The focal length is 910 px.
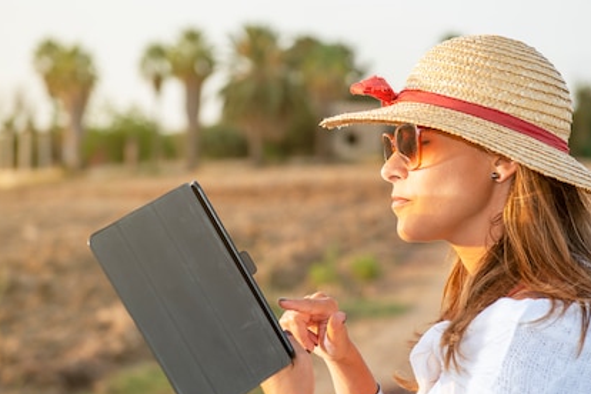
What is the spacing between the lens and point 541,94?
1.68 metres

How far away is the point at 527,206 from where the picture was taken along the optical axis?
1.62 metres

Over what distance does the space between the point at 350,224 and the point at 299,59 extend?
1401 inches

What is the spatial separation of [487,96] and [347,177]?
31.6 meters

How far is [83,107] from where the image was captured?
49864mm

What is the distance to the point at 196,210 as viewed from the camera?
152cm

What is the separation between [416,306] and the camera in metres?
10.2

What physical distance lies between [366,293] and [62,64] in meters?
40.7

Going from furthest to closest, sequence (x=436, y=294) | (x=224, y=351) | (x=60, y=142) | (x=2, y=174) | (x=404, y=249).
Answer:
(x=60, y=142)
(x=2, y=174)
(x=404, y=249)
(x=436, y=294)
(x=224, y=351)

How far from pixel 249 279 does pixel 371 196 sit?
26437 millimetres

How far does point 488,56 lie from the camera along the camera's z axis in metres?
1.68

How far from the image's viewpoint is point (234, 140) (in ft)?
177

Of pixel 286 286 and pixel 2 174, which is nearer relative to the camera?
pixel 286 286

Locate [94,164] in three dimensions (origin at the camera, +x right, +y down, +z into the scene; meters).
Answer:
(-11.00, -1.75, 50.74)

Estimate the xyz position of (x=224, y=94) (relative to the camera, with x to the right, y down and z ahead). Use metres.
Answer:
(-3.80, -5.50, 49.77)

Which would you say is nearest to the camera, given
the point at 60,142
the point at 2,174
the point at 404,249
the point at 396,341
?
the point at 396,341

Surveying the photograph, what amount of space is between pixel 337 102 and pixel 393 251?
38289 millimetres

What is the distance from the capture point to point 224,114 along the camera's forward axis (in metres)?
49.4

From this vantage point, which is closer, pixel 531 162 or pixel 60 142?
pixel 531 162

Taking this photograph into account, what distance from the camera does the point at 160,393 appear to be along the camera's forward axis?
684 centimetres

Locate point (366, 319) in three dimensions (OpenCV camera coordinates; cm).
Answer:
(72, 125, 930)

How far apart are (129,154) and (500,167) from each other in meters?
50.7

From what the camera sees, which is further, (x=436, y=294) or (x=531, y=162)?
(x=436, y=294)
